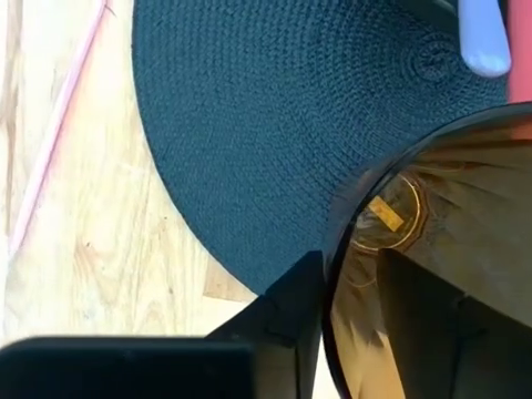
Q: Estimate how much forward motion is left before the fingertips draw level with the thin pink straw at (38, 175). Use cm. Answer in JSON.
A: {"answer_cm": 13.5}
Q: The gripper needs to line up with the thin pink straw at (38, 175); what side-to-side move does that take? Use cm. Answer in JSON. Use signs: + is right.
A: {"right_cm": -19.7}
